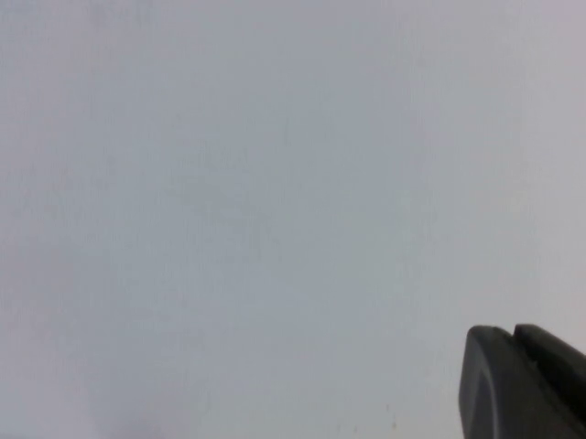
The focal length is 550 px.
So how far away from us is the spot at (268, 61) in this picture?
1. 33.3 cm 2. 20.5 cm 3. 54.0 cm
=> 3
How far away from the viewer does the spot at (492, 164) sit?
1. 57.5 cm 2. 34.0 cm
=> 1
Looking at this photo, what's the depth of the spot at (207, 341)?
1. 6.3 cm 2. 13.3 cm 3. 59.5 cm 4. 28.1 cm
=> 3
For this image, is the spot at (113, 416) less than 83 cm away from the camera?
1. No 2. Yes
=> 2
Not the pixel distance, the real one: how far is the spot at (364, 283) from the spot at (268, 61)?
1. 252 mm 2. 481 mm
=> 1
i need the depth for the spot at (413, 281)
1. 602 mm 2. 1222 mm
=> 1
